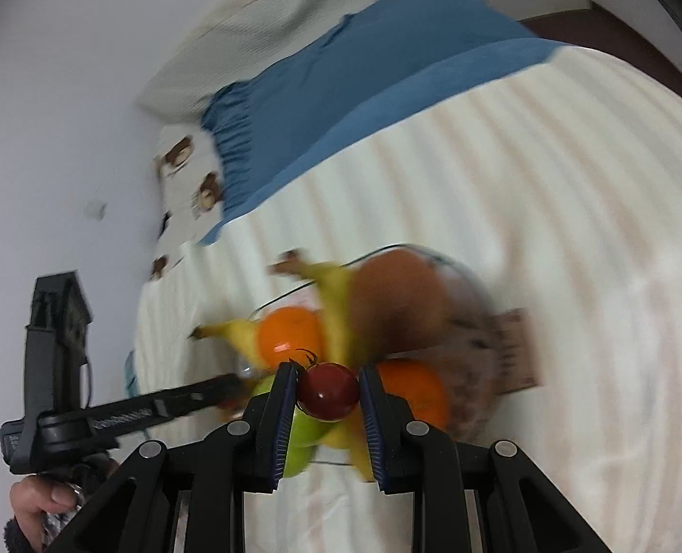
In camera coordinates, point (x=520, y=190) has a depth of 178 mm.
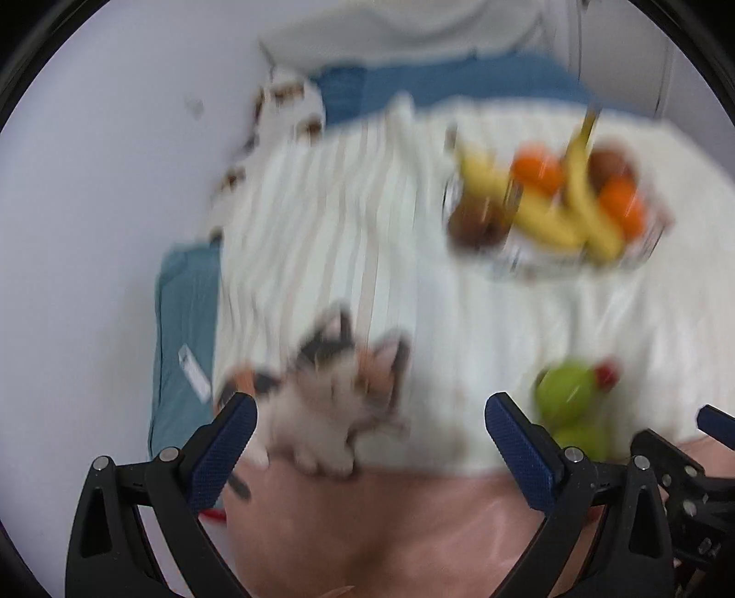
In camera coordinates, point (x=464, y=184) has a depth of 289 mm.
